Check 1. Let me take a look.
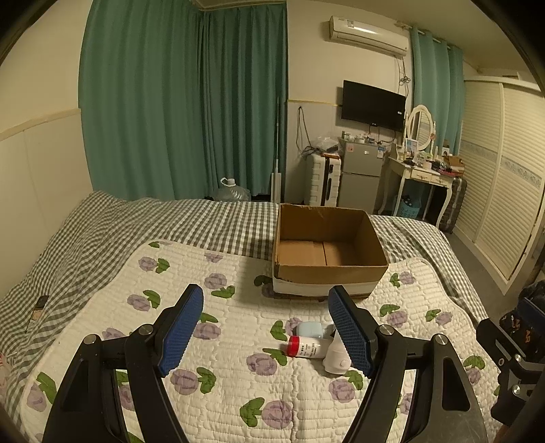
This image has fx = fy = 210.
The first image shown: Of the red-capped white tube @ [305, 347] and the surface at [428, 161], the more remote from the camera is the surface at [428, 161].
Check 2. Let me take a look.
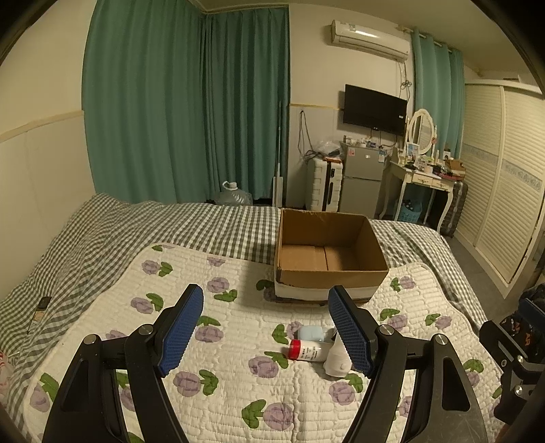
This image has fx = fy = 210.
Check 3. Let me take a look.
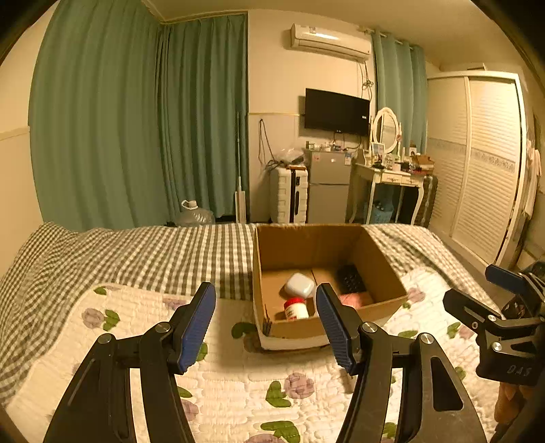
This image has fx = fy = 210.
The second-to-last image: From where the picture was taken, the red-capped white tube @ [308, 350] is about 296 mm away.
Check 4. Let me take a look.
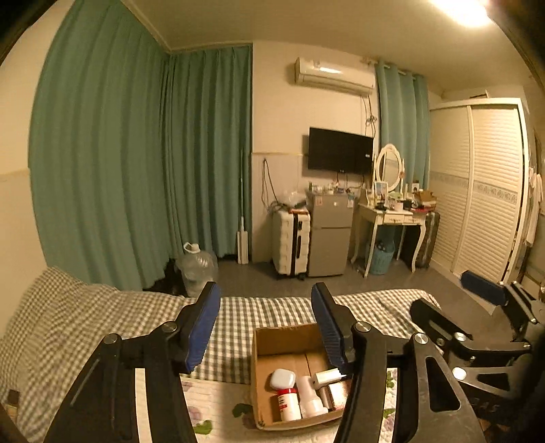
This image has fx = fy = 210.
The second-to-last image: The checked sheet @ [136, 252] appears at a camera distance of 431 mm.
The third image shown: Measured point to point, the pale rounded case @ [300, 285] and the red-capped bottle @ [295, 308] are 62 mm apart.
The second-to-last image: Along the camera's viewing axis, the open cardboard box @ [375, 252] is 338 mm out.
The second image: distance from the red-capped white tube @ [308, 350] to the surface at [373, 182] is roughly 1877 mm
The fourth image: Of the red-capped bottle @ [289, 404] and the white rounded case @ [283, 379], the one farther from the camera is the white rounded case.
